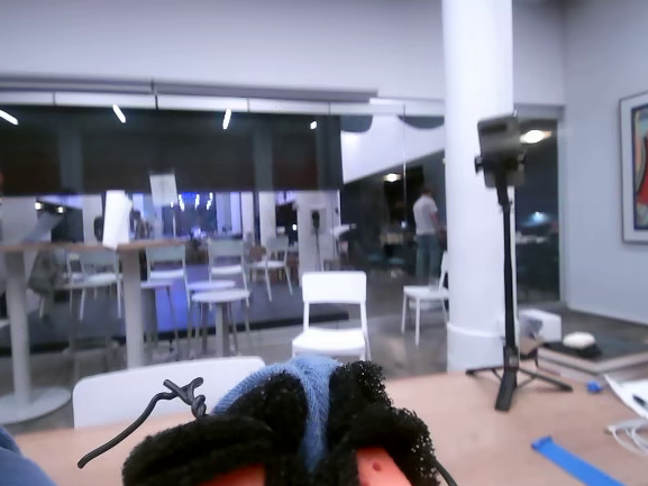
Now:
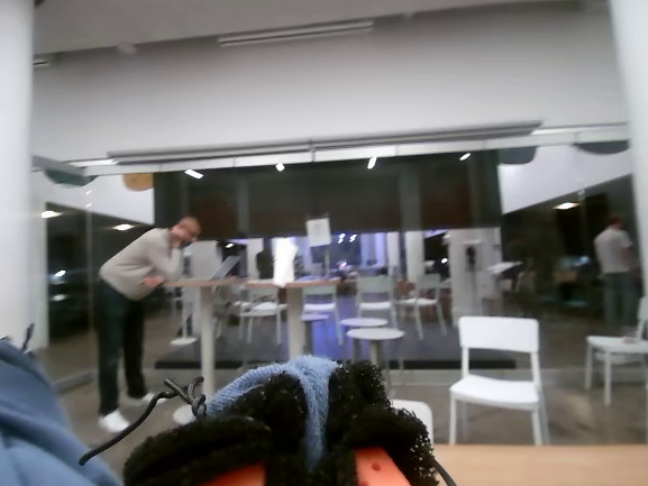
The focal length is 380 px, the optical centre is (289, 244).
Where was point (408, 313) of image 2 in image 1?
[258, 276]
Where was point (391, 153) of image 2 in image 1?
[243, 107]
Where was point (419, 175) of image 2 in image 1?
[272, 136]
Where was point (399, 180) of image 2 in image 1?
[252, 139]
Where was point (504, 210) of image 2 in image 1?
[345, 178]
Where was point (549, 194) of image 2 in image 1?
[380, 165]
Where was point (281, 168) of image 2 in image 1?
[117, 113]
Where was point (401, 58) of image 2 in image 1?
[253, 10]
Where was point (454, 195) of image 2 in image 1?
[302, 161]
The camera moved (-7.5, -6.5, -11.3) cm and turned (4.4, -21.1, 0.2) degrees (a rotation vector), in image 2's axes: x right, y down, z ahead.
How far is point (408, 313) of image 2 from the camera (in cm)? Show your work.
Match in image 1: (258, 276)
Lens distortion: small
Without the rotation = (258, 276) rotated by (-4.4, 21.1, -0.2) degrees = (402, 308)
Disparity in x = 402 − 408 = -6 px, too small to triangulate
Depth by eye ≈ 301.2 cm
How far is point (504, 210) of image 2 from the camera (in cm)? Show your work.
Match in image 1: (345, 178)
Lens distortion: small
Without the rotation = (345, 178) rotated by (-4.4, 21.1, -0.2) degrees = (502, 201)
Disparity in y = 201 − 210 = -9 px, too small to triangulate
Depth by eye ≈ 297.3 cm
